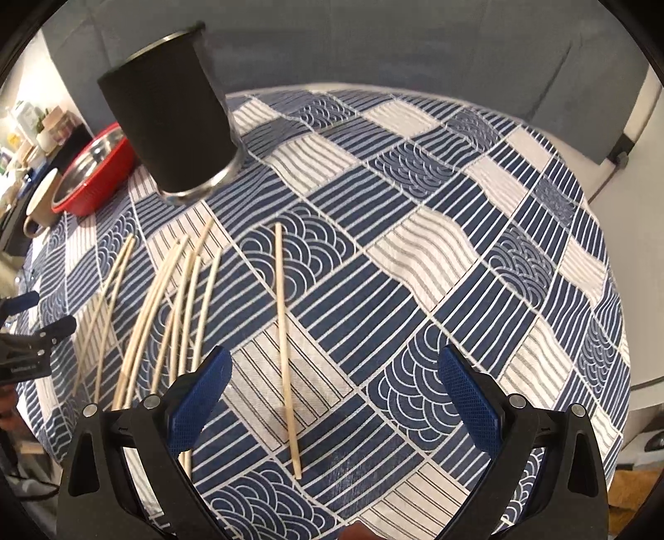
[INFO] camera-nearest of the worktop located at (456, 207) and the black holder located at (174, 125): The black holder.
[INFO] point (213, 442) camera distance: 14cm.
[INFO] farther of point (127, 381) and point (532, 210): Point (532, 210).
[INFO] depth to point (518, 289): 18cm.
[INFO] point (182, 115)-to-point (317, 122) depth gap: 12cm.
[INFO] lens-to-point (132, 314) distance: 18cm.
